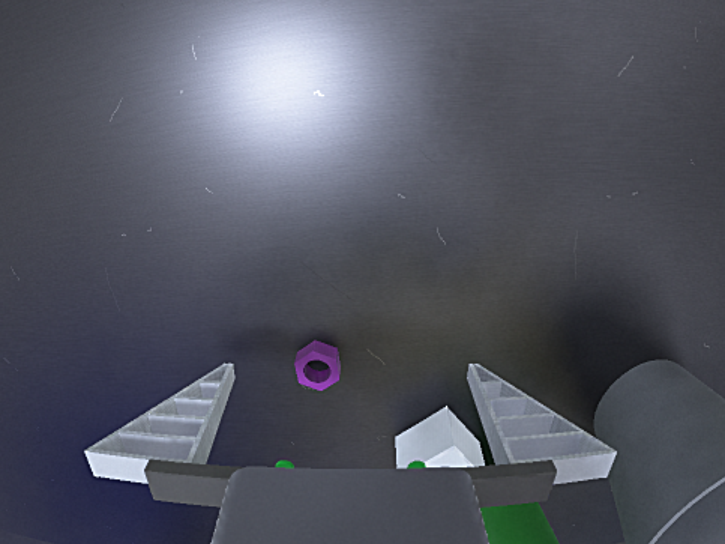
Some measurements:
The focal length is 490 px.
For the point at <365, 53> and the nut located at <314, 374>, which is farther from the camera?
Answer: Of the two, the point at <365, 53> and the nut located at <314, 374>, the farther is the nut located at <314, 374>.
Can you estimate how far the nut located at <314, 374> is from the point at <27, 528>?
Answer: The actual distance between the point at <27, 528> and the nut located at <314, 374> is close to 32 cm.
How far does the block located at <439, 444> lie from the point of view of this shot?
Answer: The z-distance from the camera to the block located at <439, 444> is 22 cm.
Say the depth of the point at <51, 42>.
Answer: The photo places the point at <51, 42> at a depth of 17 cm.
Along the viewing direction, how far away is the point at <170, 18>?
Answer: The distance between the lens and the point at <170, 18> is 17 cm.
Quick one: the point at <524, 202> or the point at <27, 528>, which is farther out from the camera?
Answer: Of the point at <27, 528> and the point at <524, 202>, the one with the larger depth is the point at <27, 528>.
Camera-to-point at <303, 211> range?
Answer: From the viewpoint of this photo, the point at <303, 211> is 20 cm away.
